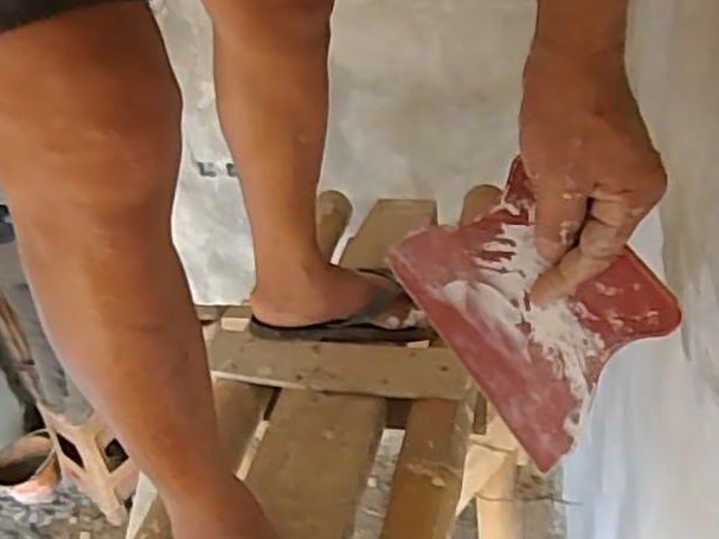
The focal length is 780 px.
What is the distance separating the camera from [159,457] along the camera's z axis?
0.543 meters

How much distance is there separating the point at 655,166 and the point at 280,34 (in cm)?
39.0

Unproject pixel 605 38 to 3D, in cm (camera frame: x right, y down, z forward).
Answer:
(12.2, -11.4, 38.6)

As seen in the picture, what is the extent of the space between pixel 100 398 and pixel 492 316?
10.28 inches

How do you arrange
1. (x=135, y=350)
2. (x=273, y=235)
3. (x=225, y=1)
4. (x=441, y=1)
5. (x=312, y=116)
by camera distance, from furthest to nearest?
(x=441, y=1)
(x=273, y=235)
(x=312, y=116)
(x=225, y=1)
(x=135, y=350)

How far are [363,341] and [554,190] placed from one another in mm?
568

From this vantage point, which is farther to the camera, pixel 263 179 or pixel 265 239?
pixel 265 239

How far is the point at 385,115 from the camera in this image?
2.421 metres

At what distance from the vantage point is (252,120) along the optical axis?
75.7 centimetres

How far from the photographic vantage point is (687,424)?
102.0cm

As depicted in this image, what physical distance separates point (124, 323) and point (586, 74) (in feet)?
0.970

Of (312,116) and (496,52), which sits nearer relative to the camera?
(312,116)

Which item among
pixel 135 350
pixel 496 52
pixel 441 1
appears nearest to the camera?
pixel 135 350

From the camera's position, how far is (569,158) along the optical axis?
401 millimetres

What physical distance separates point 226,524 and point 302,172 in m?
0.374

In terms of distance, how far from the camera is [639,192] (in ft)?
1.329

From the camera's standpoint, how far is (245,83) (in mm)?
727

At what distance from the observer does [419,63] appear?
2.361 m

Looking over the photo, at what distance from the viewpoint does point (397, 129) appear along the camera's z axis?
96.40 inches

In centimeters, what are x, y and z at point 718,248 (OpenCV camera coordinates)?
(40.5, -2.4, 88.0)

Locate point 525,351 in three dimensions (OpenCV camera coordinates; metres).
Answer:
(0.101, 0.050, 0.474)

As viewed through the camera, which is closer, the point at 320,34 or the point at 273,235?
the point at 320,34

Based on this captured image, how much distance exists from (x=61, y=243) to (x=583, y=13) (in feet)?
1.002
